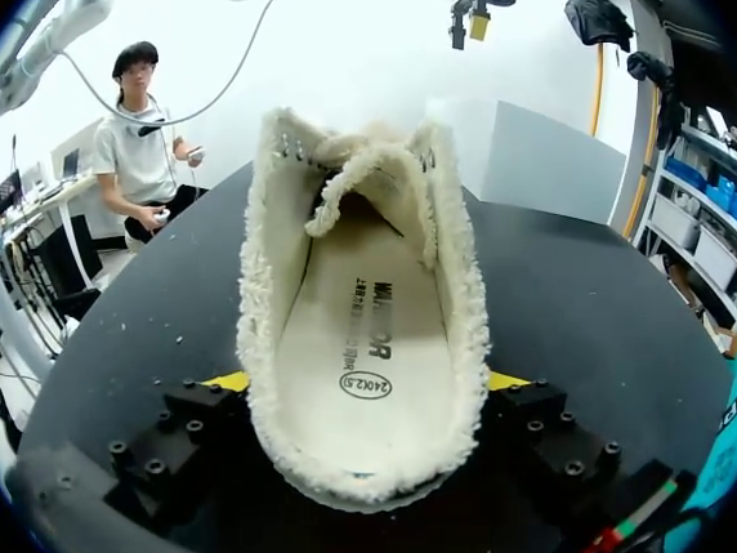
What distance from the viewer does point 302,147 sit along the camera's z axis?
0.12 metres

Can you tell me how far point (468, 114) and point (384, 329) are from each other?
1.265 ft

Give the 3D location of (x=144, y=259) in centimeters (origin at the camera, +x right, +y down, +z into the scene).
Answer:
(-20.0, -1.5, 18.2)

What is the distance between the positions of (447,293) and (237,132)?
1521mm

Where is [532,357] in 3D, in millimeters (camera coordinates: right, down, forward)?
(92, 45, 127)

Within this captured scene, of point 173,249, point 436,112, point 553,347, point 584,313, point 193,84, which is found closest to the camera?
point 553,347

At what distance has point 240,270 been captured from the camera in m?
0.18

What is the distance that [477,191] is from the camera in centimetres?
33.9

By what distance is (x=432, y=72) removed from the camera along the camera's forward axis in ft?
3.56

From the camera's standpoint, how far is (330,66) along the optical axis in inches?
41.65

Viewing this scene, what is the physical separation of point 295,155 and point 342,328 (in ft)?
0.25

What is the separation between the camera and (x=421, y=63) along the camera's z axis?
1.06m

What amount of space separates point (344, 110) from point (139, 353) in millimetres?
1416

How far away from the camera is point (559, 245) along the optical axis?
9.70 inches

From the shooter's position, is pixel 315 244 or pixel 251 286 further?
pixel 315 244

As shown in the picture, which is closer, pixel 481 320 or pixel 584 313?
pixel 481 320

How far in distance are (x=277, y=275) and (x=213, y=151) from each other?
155.6 cm

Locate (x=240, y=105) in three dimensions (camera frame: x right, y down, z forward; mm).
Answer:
(-676, -904, 1106)

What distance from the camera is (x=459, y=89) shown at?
113.3cm

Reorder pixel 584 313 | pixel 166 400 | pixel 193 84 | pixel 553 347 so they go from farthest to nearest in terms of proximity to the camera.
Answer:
pixel 193 84 → pixel 584 313 → pixel 553 347 → pixel 166 400

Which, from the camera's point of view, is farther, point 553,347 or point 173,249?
point 173,249

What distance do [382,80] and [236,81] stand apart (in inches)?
30.35

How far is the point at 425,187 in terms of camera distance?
107 mm
